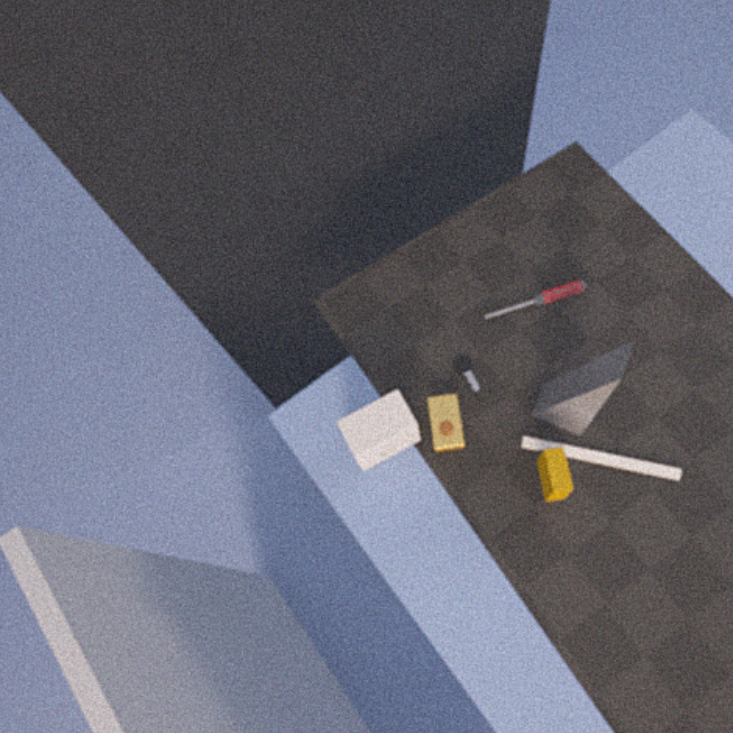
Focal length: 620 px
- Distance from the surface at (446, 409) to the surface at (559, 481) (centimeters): 15
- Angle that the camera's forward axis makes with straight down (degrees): 23
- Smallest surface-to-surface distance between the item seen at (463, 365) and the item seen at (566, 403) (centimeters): 7
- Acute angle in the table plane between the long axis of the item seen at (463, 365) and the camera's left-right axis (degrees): 66
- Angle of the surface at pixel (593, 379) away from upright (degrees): 18
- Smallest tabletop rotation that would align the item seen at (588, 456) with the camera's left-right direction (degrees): 15
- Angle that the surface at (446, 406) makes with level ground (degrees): 0
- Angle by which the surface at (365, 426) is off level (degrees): 0
